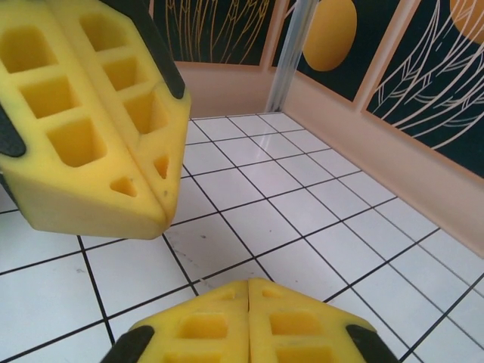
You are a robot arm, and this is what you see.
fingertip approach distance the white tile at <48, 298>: 16cm
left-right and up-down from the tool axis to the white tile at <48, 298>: Left 21cm, then down 18cm
